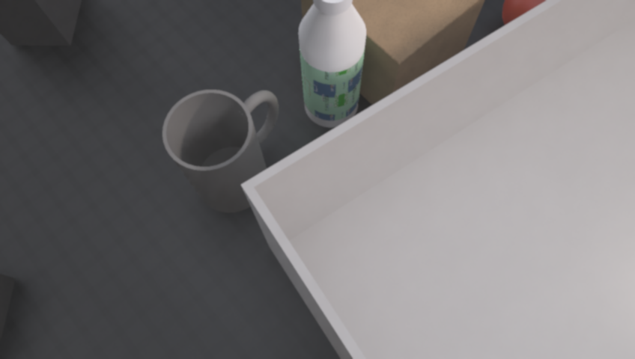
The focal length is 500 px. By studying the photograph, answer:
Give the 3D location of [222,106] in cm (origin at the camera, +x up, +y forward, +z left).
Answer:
(6.3, 43.1, 8.2)

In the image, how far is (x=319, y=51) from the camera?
0.404 m

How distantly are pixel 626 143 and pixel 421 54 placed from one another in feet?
0.776

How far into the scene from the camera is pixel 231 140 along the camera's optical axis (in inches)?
19.55

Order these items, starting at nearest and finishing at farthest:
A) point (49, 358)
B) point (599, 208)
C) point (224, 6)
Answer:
point (49, 358) < point (599, 208) < point (224, 6)

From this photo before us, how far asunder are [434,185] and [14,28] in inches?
18.51

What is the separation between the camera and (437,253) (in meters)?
0.468

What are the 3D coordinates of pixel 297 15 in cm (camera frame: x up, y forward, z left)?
(18.8, 57.2, 2.3)

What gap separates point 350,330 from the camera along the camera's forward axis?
444mm

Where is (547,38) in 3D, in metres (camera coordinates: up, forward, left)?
(0.119, 0.422, -0.193)

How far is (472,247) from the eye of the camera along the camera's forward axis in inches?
18.46

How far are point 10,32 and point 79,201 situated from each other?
0.686 feet

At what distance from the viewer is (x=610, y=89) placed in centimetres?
52.7

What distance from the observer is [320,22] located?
0.387 meters

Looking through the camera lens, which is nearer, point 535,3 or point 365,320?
point 365,320

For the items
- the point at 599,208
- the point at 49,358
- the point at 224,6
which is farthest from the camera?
the point at 224,6

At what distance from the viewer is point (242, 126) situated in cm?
45.4

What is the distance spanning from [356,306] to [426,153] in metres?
0.168

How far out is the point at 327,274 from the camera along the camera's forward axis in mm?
463

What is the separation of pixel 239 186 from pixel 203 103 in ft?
0.254

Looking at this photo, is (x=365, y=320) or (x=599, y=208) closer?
(x=365, y=320)

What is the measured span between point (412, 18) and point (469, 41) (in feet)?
0.451
